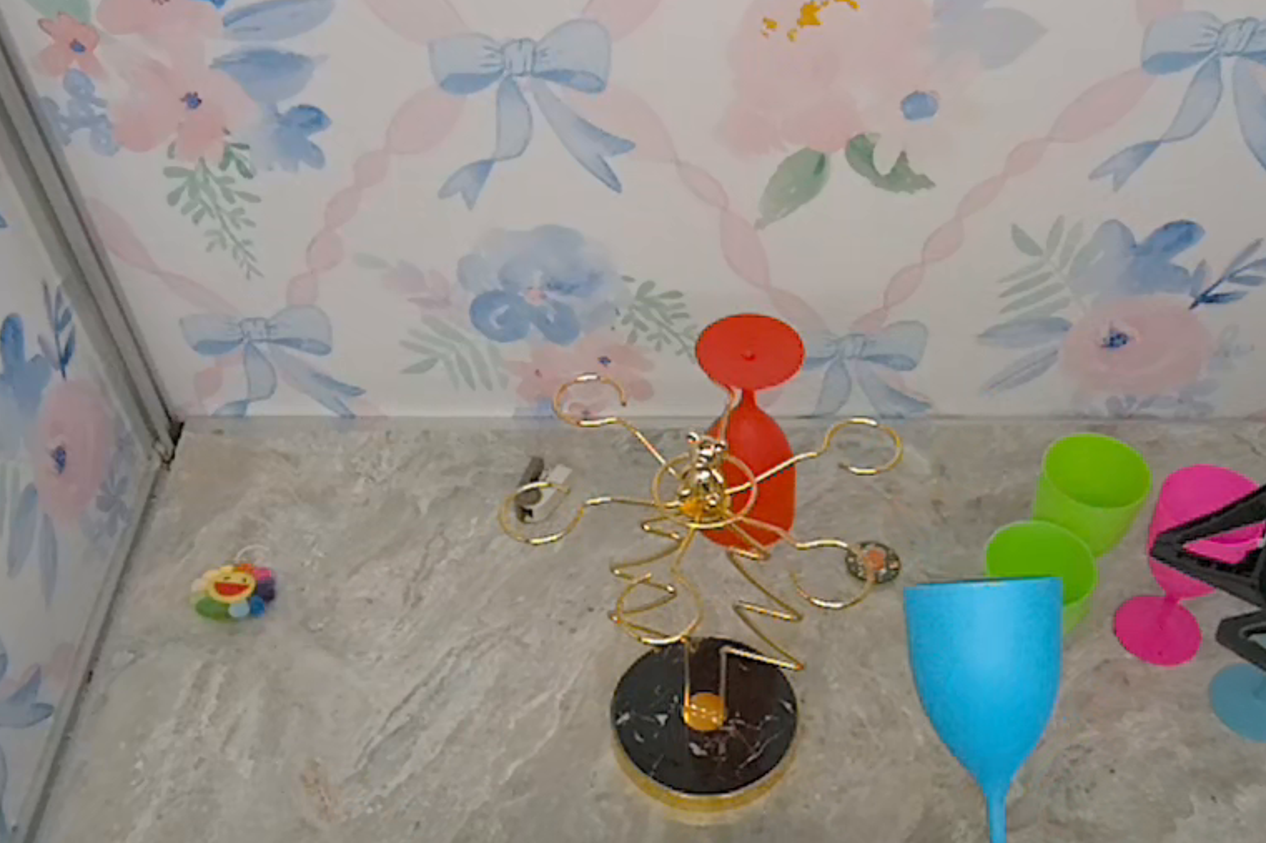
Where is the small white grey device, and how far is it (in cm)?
(539, 478), 116.7 cm
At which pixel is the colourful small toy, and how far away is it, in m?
(238, 591), 1.085 m
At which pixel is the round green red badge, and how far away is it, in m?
(877, 566), 1.122 m
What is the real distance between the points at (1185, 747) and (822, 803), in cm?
30.4
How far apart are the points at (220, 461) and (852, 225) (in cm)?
64.7
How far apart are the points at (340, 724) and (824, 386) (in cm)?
56.9
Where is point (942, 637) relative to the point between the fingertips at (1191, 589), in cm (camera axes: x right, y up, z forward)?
-13.3, -2.5, -1.1
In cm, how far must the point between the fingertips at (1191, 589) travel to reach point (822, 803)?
40.3
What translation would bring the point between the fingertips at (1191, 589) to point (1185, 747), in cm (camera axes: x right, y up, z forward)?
14.3, -13.9, 36.2
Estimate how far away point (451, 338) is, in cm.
119.6
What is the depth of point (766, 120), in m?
1.018
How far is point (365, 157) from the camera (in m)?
1.047
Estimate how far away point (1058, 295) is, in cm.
115.7
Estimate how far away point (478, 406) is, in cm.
124.6
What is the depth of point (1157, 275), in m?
1.136
